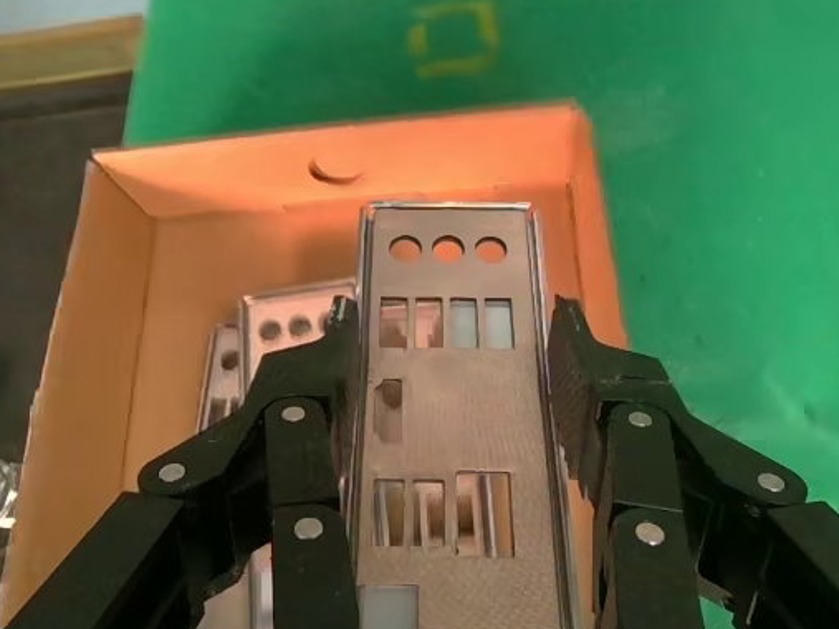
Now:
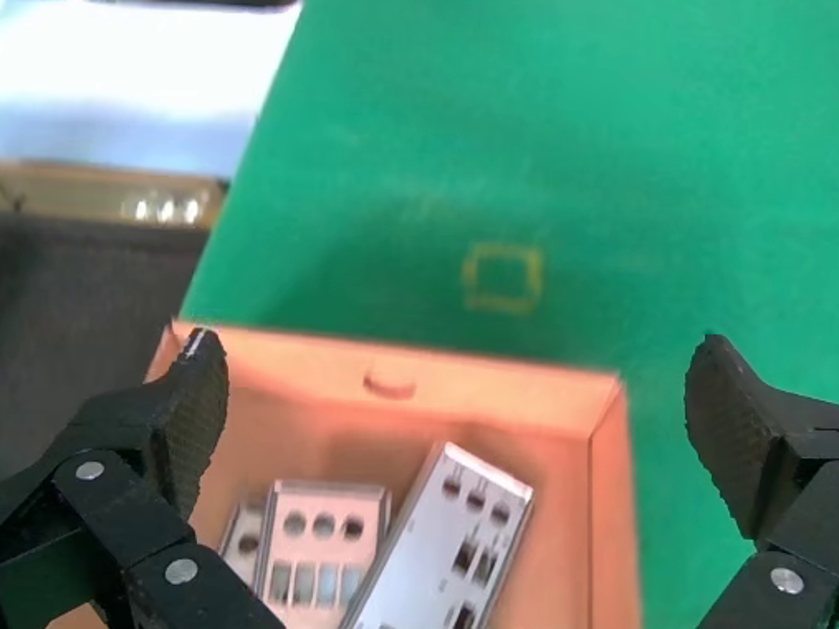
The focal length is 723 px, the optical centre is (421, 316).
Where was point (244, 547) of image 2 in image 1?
[226, 365]
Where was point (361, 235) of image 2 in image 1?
[293, 27]
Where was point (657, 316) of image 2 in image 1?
[631, 42]
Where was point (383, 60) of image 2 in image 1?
out of view
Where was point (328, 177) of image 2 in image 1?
out of view
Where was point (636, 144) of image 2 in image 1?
out of view
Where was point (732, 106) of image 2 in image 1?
out of view
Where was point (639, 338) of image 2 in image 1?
[613, 70]
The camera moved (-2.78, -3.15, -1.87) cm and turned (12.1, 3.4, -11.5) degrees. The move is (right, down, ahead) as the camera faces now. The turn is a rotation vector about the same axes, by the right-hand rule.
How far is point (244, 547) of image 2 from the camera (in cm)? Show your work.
Same point in image 1: (226, 365)
Lens distortion: small
With the camera's turn undone = (226, 365) rotated by (-12.1, -3.4, 11.5) degrees = (150, 477)
Shift in x = 150 − 244 = -94 px
Pixels from centre = 150 − 421 = -271 px
Depth = (focal length × move right − pixels from centre × move ahead) / shift = (723 × (-2.78) − (-271) × (-1.87)) / (-94) = (-2009.94 − 506.77) / (-94) = -2516.71 / (-94) = 26.8 cm
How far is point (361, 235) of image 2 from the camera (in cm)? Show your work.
Same point in image 1: (293, 27)
Lens distortion: small
With the camera's turn undone = (293, 27) rotated by (-12.1, -3.4, 11.5) degrees = (300, 167)
Shift in y = 167 − 235 = -68 px
Pixels from centre = 167 − 316 = -149 px
Depth = (focal length × move down − pixels from centre × move ahead) / shift = (723 × (-3.15) − (-149) × (-1.87)) / (-68) = (-2277.45 − 278.63) / (-68) = -2556.08 / (-68) = 37.6 cm
